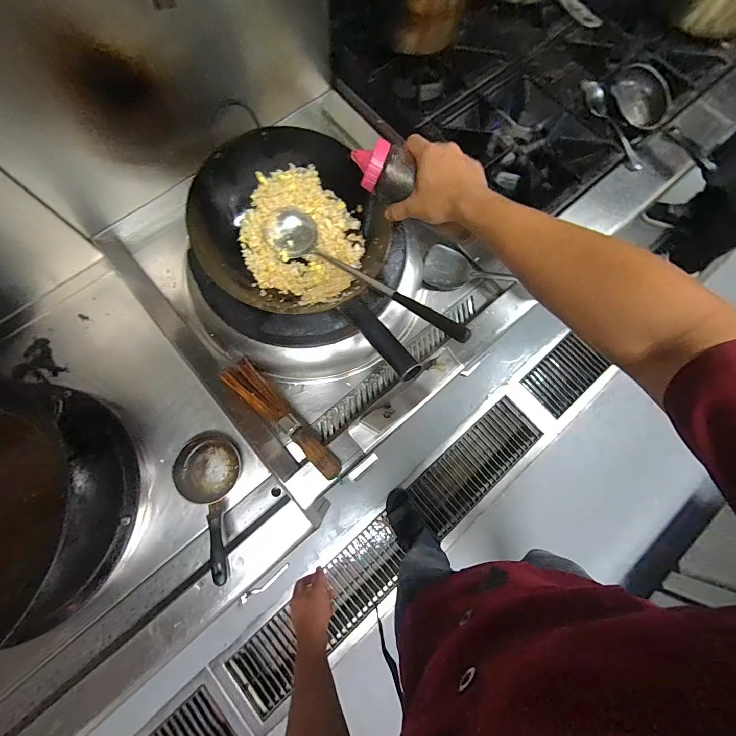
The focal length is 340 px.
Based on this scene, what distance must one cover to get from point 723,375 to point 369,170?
15.87 inches

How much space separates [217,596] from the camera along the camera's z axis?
1.836 ft

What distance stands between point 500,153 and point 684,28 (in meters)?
0.55

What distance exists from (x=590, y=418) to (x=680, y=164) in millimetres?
980

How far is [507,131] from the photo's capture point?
0.70 m

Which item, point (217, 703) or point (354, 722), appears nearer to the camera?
point (354, 722)

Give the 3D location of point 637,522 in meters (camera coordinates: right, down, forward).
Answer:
(1.036, 0.594, 1.285)

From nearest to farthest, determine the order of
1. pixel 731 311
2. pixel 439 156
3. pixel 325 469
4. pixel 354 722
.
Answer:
pixel 731 311, pixel 439 156, pixel 325 469, pixel 354 722

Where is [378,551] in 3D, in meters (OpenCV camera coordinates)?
(0.040, 0.693, 1.270)

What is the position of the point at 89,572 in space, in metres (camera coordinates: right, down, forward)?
(-0.471, 0.347, 0.575)

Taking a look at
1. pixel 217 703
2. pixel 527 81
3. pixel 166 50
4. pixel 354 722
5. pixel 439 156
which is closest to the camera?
pixel 439 156

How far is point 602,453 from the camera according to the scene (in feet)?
4.50

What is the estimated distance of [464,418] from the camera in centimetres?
140.4

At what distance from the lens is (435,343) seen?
0.67 m

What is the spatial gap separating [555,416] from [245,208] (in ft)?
4.51

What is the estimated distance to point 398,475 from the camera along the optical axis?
1.34m

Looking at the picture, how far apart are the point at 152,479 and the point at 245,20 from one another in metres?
0.88

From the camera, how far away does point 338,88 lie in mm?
752

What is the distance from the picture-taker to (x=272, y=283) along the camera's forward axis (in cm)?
62.1

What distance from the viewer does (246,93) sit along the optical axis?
73.1 cm

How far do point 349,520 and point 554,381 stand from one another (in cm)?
102.2

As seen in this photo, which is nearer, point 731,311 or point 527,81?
point 731,311

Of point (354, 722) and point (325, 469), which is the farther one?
point (354, 722)
